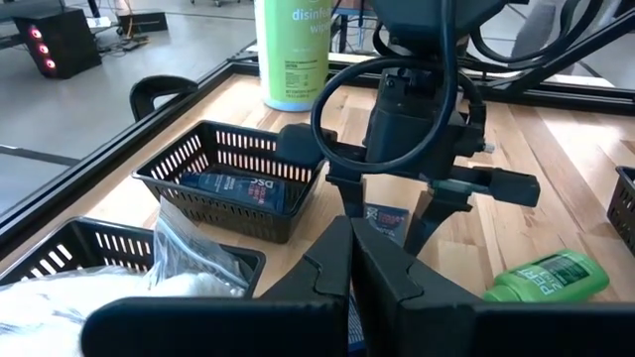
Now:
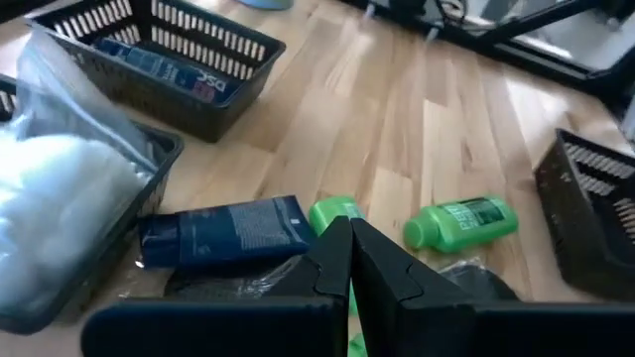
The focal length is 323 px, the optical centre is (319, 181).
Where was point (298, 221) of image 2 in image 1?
hidden
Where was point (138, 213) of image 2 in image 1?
hidden
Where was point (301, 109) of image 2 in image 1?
hidden
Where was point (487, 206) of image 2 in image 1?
[566, 264]
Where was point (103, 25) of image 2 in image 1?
[182, 160]
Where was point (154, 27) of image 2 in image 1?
[219, 151]
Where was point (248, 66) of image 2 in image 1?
[301, 168]
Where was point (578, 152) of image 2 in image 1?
out of view
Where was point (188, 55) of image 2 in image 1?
[248, 168]
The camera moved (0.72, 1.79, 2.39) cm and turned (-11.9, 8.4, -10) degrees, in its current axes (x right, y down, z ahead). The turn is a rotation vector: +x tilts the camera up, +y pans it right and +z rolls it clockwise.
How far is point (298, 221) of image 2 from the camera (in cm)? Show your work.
Same point in image 1: hidden, so can't triangulate
Depth ≈ 21.5 cm
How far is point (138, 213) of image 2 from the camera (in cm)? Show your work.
Same point in image 1: hidden, so can't triangulate
Depth ≈ 16.4 cm
